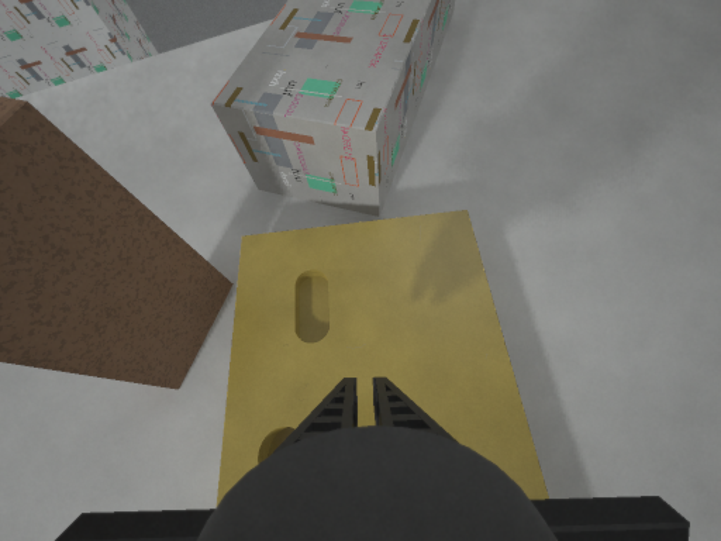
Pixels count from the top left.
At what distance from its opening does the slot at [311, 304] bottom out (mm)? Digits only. 8
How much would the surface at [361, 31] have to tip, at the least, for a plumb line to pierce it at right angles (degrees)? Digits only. 0
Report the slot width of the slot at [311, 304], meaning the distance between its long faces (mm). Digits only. 18
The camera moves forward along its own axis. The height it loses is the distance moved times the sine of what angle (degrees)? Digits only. 64
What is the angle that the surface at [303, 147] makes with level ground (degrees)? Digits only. 90
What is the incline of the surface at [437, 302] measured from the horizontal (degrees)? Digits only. 0
